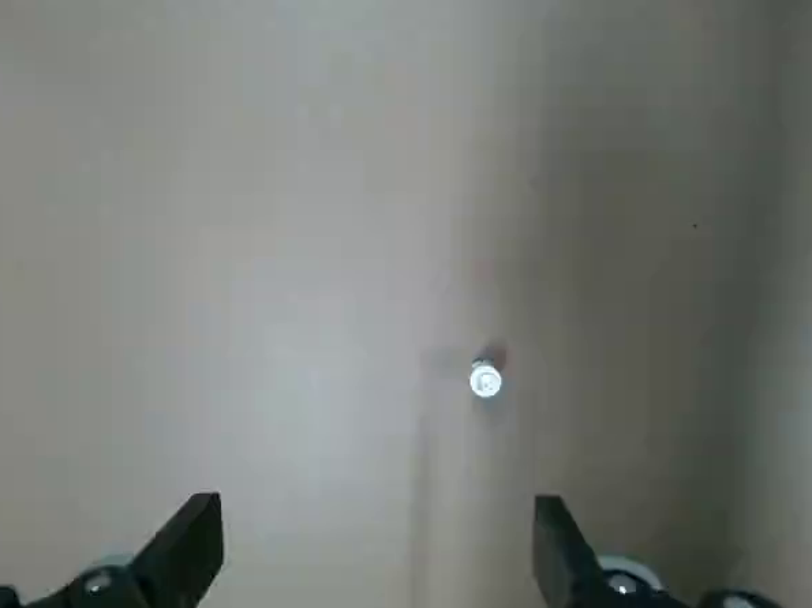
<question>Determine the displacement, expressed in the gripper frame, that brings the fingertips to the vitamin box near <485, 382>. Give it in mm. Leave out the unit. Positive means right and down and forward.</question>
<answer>82, 55, 407</answer>
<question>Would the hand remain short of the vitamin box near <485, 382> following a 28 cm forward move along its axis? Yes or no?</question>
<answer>Yes.</answer>
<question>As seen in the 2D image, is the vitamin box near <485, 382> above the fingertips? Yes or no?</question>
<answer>Yes.</answer>
